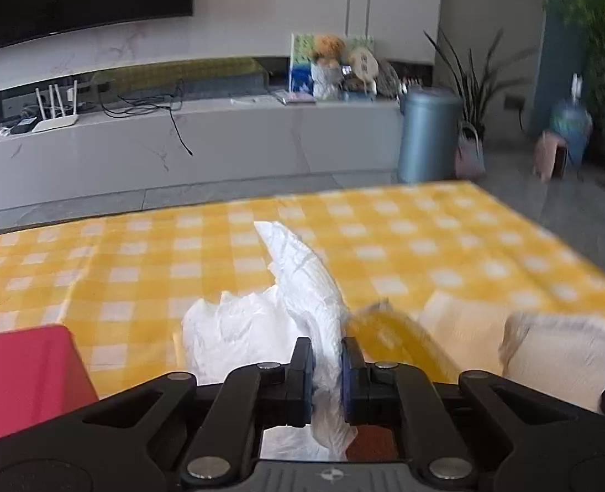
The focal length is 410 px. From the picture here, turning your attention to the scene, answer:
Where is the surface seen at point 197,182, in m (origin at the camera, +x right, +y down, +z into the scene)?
(-0.412, -0.246, 1.579)

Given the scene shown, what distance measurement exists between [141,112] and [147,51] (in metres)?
0.297

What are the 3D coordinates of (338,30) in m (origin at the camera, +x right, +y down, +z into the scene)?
(0.145, -0.948, 1.648)

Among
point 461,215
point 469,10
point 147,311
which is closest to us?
point 147,311

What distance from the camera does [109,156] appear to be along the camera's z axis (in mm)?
1430

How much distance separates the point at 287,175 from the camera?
5.447 ft

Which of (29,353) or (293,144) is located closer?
(29,353)

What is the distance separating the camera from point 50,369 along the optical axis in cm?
13.1

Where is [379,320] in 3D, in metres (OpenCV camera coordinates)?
(0.050, 0.048, 0.262)

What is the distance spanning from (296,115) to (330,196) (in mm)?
1101

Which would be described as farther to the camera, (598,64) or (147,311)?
(598,64)

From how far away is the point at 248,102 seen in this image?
1.582 metres

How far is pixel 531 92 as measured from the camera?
206.7 cm

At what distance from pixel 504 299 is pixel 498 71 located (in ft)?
6.798

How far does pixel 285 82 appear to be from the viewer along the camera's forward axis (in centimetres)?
172.7

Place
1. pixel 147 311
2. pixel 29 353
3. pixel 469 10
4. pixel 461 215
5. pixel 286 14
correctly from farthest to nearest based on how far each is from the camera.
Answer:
pixel 469 10 → pixel 286 14 → pixel 461 215 → pixel 147 311 → pixel 29 353

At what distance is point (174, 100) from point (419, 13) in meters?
1.182

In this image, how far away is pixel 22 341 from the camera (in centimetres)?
14.1

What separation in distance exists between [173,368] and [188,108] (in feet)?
4.642

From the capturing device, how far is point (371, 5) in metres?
1.619

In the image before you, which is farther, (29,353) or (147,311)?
(147,311)

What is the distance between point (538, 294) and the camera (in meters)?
0.356

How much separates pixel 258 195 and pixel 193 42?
2.351ft
